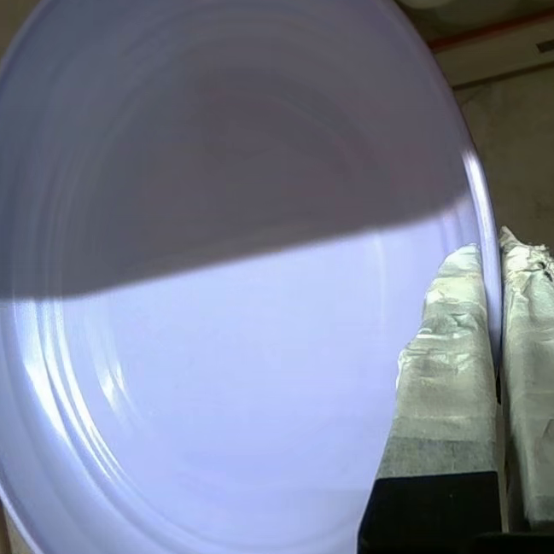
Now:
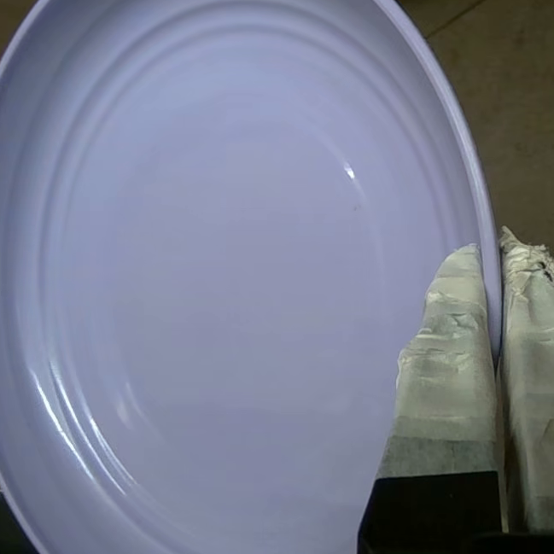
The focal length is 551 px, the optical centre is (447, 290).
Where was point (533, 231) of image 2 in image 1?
hidden
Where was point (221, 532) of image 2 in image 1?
out of view
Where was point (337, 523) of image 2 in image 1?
out of view
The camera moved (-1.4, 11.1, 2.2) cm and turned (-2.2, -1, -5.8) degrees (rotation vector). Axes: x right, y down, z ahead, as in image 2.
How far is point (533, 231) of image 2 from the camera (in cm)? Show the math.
Same point in image 1: hidden, so can't triangulate
Depth ~ 65.8 cm
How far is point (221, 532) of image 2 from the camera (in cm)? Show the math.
Same point in image 1: out of view, so can't triangulate
Depth ~ 17.7 cm
